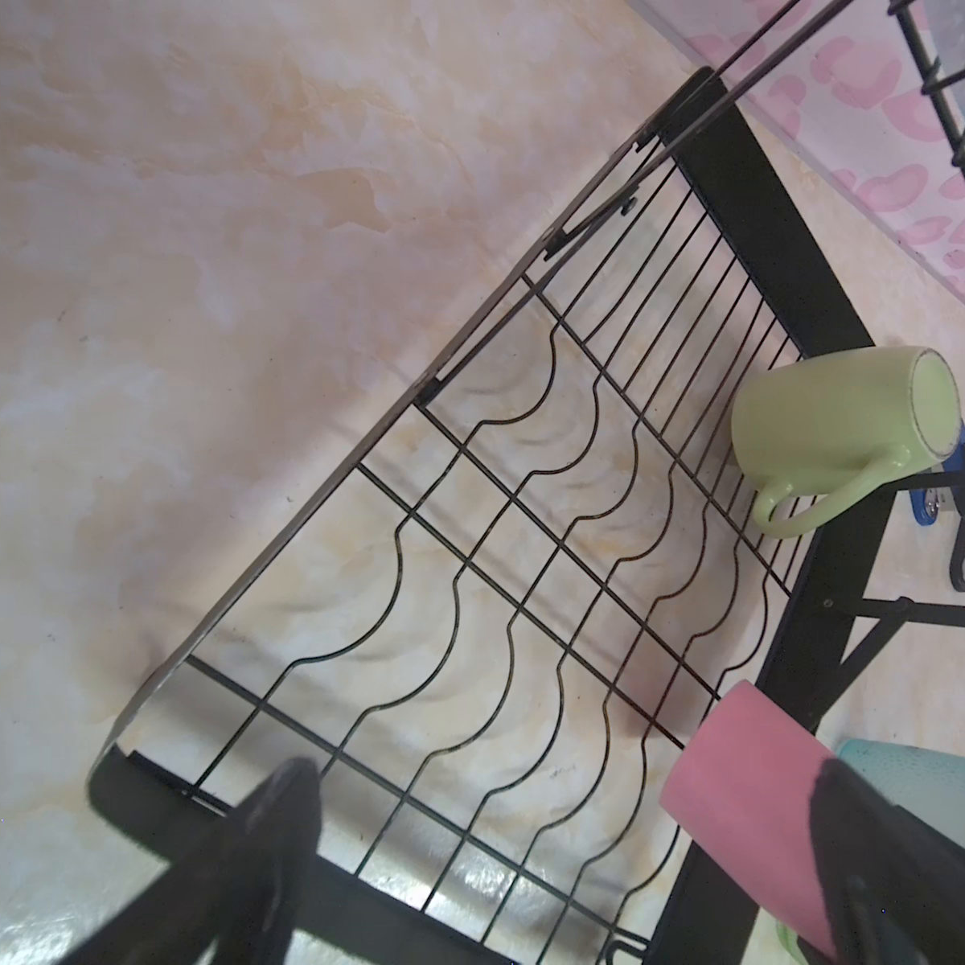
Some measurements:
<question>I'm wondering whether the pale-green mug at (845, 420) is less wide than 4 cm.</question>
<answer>no</answer>
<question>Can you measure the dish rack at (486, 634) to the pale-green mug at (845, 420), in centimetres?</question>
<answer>22.5 cm</answer>
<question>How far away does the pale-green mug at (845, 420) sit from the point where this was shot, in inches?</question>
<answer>11.8 in</answer>
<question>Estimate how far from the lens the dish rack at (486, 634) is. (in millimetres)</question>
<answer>275 mm</answer>
